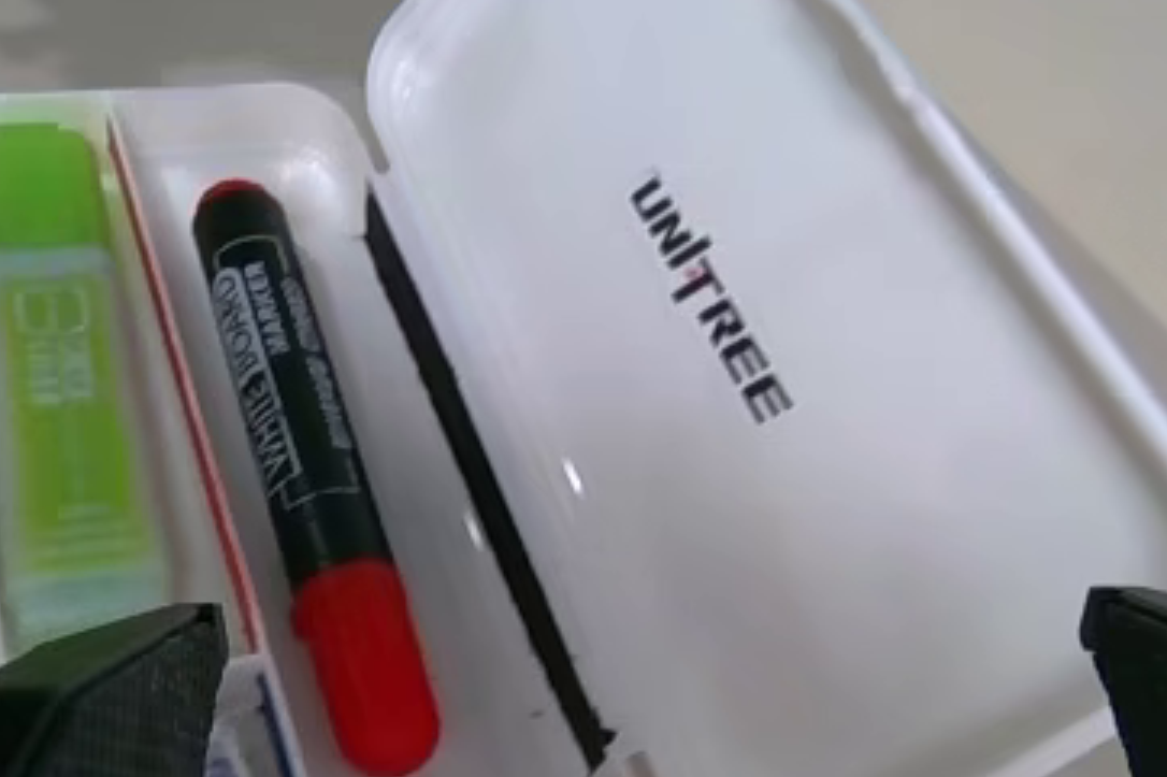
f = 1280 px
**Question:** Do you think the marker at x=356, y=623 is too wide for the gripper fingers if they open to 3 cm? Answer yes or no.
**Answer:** no

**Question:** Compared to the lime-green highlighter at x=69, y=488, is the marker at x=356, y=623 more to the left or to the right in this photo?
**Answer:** right

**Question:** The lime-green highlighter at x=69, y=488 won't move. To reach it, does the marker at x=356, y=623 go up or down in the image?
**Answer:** up

